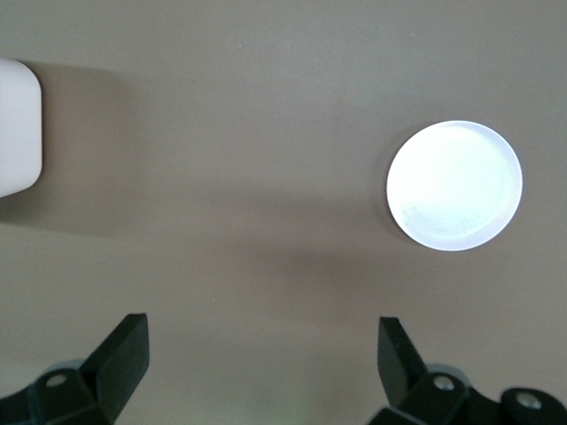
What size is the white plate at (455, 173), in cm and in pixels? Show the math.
Actual size: about 18.8 cm
Edge pixels: (386, 185), (521, 185)
Apparent size = 521 - 386 = 135 px
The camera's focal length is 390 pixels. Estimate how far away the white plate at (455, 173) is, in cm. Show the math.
Distance = focal length * actual size / apparent size = 390 * 18.8 / 135 = 54.3 cm
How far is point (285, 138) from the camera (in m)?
0.573
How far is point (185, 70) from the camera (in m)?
0.569
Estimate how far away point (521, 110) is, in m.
0.540
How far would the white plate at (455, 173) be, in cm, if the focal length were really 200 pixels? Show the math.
Distance = focal length * actual size / apparent size = 200 * 18.8 / 135 = 27.9 cm
